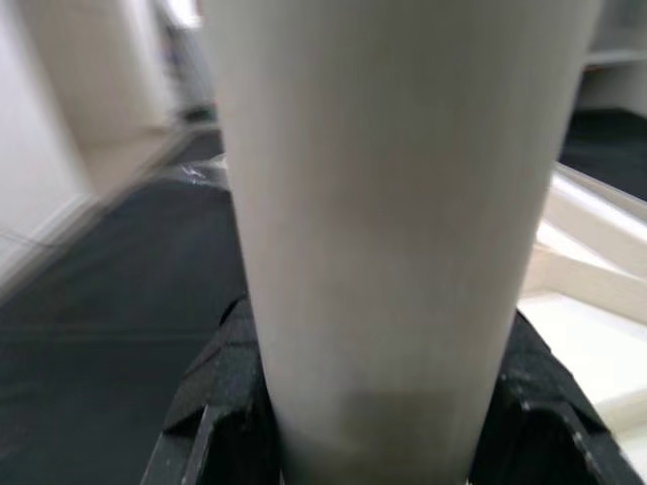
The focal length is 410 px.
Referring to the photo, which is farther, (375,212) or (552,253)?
(552,253)

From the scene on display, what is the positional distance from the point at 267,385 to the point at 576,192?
0.392 m

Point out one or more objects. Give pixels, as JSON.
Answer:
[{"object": "leg", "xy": [404, 231]}]

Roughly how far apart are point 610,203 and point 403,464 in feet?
1.208

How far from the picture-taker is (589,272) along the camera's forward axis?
0.288 m

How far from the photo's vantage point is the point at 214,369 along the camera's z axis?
0.062 m

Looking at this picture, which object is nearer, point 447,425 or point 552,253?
point 447,425

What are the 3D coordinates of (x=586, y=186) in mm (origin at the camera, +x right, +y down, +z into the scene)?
(236, -48, 372)

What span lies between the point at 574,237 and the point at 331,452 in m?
0.356

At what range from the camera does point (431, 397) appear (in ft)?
0.178

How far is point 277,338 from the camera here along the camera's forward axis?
5.6cm

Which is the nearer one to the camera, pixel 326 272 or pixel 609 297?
pixel 326 272

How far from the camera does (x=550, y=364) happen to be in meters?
0.064

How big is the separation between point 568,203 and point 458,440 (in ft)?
1.217

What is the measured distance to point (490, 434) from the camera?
0.061 m

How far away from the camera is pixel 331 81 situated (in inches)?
1.84

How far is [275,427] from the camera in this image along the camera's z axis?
63 millimetres

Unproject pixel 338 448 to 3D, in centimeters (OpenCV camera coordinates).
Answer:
(0.2, 3.0, 5.9)
